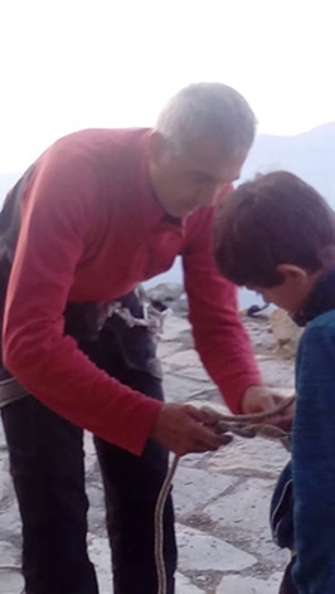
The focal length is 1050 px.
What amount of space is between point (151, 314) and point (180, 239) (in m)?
0.30

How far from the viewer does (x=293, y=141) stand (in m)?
18.9

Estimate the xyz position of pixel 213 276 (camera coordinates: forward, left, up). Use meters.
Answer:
(2.53, -0.11, 0.05)

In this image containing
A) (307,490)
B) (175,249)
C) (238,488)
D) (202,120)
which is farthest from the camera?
(238,488)

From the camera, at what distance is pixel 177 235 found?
7.58ft

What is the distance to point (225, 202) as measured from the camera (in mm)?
1823

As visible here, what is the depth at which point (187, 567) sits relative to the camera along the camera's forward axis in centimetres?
371

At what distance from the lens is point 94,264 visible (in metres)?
2.24

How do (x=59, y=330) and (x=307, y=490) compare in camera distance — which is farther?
(x=59, y=330)

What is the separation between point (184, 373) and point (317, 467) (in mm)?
4653

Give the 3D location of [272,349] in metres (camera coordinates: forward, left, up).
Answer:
(6.70, -0.67, -0.34)

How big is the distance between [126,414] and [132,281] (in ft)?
1.13

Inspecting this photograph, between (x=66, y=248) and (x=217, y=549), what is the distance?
2.09 m

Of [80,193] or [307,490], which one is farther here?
[80,193]

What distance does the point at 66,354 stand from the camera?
6.89 ft

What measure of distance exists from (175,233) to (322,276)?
1.98 ft

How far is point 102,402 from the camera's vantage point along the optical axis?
212 cm

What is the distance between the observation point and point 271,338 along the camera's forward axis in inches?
279

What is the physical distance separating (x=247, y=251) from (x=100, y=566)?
223cm

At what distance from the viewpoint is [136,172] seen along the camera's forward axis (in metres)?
2.18

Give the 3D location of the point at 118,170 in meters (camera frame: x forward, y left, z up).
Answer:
(2.19, 0.10, 0.26)

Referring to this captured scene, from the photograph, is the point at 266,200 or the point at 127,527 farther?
the point at 127,527

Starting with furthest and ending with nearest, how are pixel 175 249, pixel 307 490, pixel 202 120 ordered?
pixel 175 249 → pixel 202 120 → pixel 307 490
